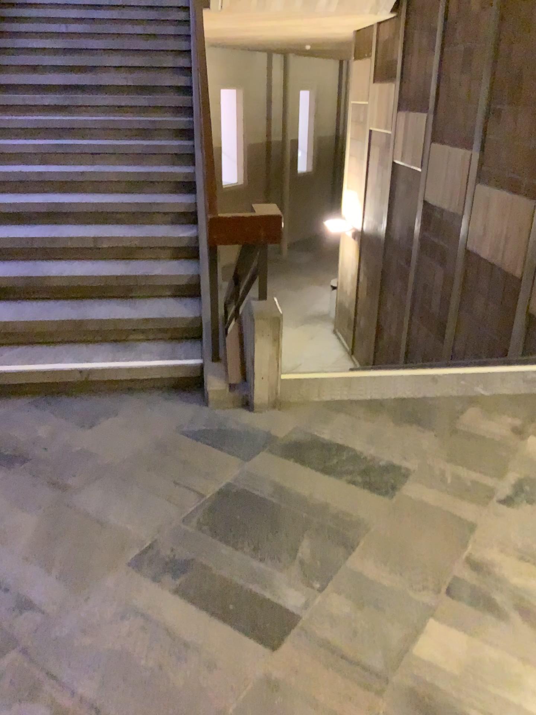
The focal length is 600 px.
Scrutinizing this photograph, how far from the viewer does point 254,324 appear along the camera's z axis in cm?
274

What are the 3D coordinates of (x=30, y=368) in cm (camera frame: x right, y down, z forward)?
(-119, 10, 301)

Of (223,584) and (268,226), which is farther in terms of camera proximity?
(268,226)

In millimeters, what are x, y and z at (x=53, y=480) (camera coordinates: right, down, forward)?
(-851, 520, 2379)

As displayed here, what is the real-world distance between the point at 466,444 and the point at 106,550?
1.59 metres

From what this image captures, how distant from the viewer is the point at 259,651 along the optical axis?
1.66 m

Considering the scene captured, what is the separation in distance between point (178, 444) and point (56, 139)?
2.94 m

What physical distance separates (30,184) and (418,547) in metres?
3.53

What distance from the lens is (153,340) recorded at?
3295 mm

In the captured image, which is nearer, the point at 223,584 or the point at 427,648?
the point at 427,648

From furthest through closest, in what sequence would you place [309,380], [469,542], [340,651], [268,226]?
[309,380], [268,226], [469,542], [340,651]

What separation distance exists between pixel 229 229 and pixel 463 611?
1715mm

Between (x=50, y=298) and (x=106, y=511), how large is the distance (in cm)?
166

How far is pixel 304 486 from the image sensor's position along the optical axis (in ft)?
7.75

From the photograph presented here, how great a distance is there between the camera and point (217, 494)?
90.7 inches

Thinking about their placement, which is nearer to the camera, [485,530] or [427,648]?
[427,648]

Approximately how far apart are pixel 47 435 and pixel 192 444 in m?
0.66

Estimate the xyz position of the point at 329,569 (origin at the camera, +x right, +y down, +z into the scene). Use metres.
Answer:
(0.20, 0.71, 1.94)

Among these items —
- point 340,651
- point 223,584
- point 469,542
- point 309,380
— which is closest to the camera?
point 340,651

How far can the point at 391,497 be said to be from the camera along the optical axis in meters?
2.30

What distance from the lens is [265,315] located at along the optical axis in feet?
8.95

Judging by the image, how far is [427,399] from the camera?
10.1 feet

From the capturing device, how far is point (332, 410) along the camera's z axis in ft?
9.69
